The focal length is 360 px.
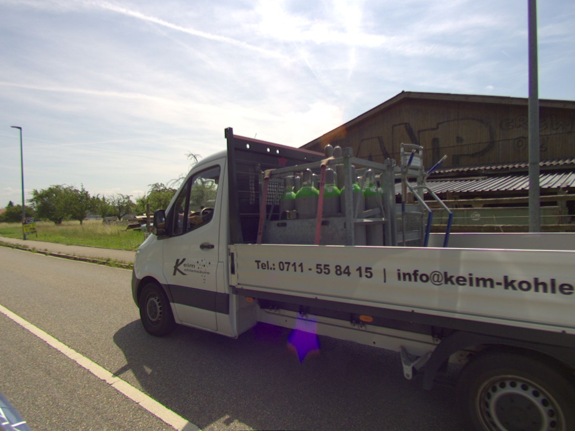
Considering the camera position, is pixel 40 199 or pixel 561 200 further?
pixel 40 199

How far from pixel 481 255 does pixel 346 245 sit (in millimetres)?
984

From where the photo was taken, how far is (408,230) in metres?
2.68

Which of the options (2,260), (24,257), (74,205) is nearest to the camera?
(2,260)

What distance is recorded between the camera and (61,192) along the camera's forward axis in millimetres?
63533

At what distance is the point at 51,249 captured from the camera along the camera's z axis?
17.6 meters

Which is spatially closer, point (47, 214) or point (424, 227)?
point (424, 227)

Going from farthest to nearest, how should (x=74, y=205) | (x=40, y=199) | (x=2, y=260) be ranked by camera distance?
(x=40, y=199) > (x=74, y=205) > (x=2, y=260)

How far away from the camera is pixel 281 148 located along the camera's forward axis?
128 inches

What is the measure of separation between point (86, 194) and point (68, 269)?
47919 millimetres

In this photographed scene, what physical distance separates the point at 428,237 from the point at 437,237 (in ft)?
0.25

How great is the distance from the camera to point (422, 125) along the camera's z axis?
307 cm

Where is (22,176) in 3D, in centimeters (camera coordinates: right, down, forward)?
(-1960, -281, 2574)

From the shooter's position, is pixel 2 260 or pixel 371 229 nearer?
pixel 371 229

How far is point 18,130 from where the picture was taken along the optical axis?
2566cm

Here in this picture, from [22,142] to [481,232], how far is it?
3192cm

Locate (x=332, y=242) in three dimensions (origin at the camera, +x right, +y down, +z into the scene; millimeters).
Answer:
(350, 209, 2842)

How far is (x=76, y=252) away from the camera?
612 inches

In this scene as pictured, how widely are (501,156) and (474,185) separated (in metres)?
0.33

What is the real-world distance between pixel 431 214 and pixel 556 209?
3.21ft

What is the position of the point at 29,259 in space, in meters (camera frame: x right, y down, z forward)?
(-10.91, 1.80, 14.76)

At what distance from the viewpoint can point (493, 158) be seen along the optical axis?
8.88 ft

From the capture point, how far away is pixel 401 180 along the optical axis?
10.5ft
